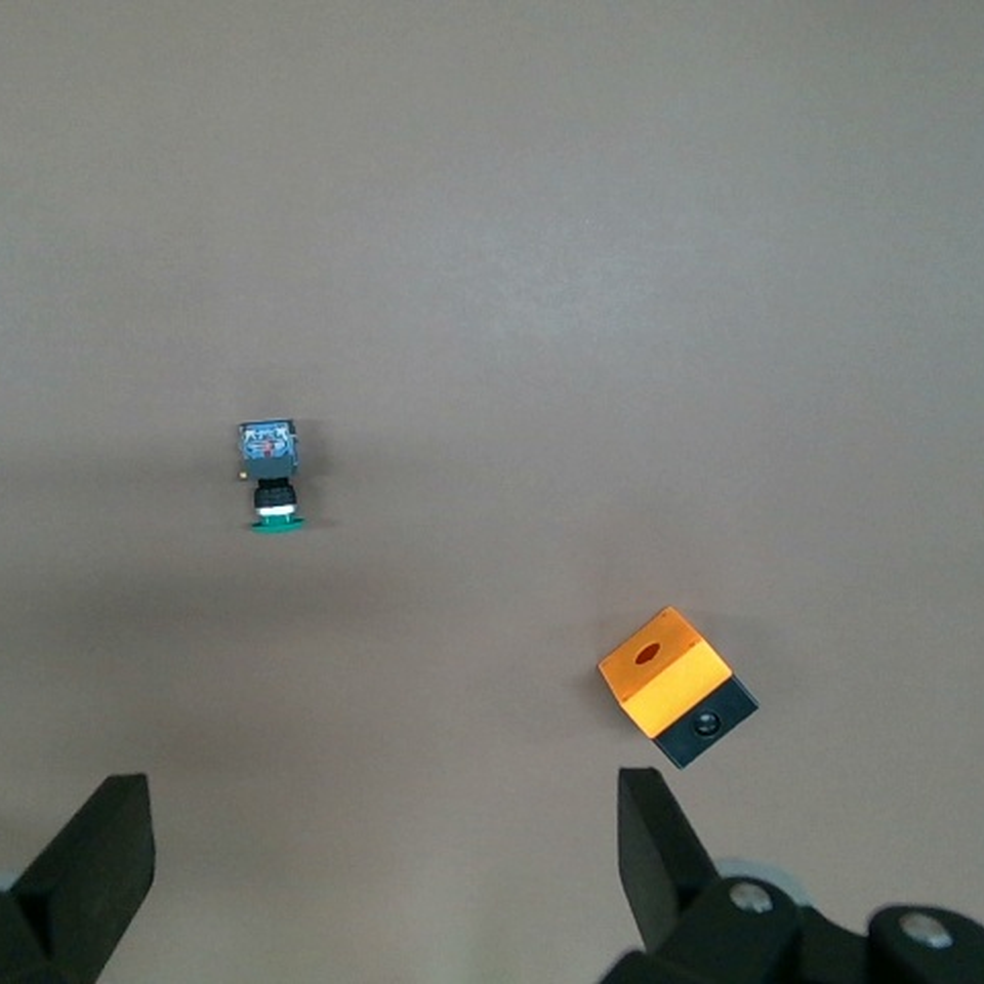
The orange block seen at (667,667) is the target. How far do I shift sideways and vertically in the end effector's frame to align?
Aligning the claw with the orange block seen at (667,667) in the gripper's frame takes 16.9 centimeters right and 9.9 centimeters down.
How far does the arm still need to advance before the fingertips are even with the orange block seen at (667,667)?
Measured along the approach axis, the fingertips are short of the orange block seen at (667,667) by 35.9 centimeters.
